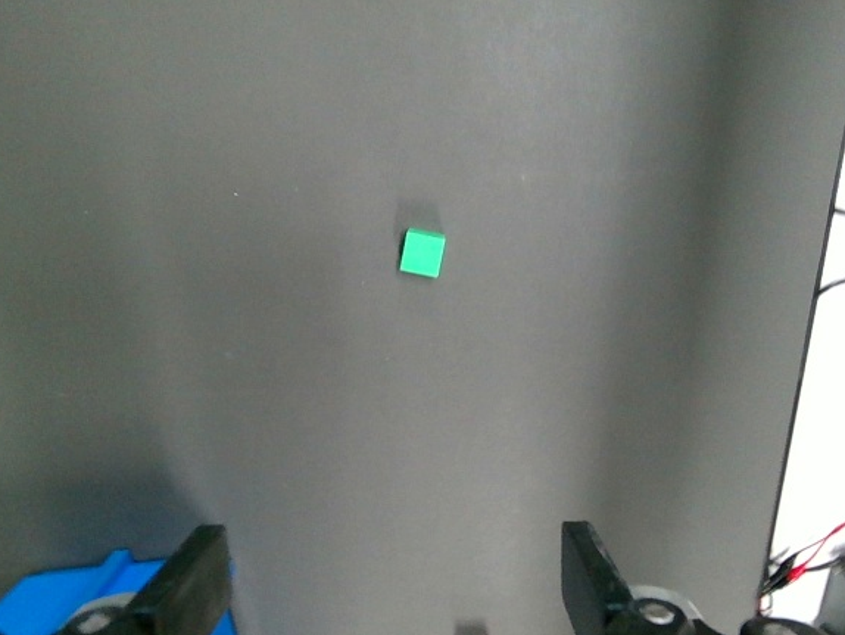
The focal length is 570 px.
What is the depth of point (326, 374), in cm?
58.4
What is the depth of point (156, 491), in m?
0.625
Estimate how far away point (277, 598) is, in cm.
66.9
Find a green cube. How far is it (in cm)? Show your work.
Pixel: (423, 249)
Opposite edges: (418, 275), (427, 230)
Apparent size = √((427 − 418)² + (275 − 230)²) = 46 px
Real size ≈ 4.1 cm
Depth = focal length × real size / apparent size = 570 × 4.1 / 46 = 50.8 cm
